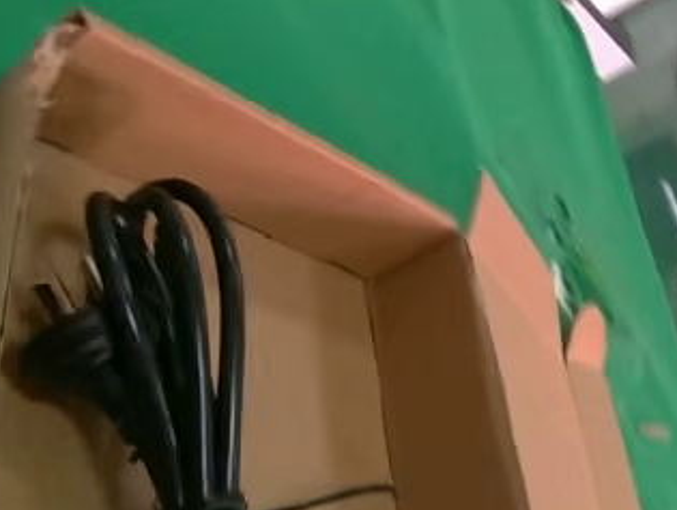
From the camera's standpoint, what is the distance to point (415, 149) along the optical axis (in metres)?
0.458

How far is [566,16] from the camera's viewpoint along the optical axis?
817mm

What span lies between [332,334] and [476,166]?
8.27 inches

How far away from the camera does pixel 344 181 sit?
30.9cm

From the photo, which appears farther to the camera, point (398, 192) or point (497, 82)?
point (497, 82)

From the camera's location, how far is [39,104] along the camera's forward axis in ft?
0.727

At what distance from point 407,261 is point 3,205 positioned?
0.594 feet

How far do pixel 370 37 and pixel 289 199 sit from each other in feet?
0.639

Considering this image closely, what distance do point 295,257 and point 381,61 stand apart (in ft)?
0.580

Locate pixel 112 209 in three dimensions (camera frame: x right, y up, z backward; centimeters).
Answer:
(-6.1, 1.3, -23.5)

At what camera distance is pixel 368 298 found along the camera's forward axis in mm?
361

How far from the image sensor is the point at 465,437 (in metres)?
0.313

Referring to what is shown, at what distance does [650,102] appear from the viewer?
13.330ft

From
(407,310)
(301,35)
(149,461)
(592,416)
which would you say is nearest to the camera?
(149,461)

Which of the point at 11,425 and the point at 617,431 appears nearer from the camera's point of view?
the point at 11,425

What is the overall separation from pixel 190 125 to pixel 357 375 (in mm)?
123

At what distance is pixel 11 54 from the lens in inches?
10.75

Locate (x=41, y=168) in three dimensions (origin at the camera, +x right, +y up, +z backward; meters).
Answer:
(-0.088, 0.026, -0.261)

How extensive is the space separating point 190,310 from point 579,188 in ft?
1.538

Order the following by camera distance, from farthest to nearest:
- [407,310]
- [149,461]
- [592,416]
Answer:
[592,416] → [407,310] → [149,461]

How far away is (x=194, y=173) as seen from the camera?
11.48 inches

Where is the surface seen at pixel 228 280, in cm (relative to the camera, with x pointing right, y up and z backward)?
(-3.0, -0.7, -23.8)

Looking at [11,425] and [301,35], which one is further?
[301,35]
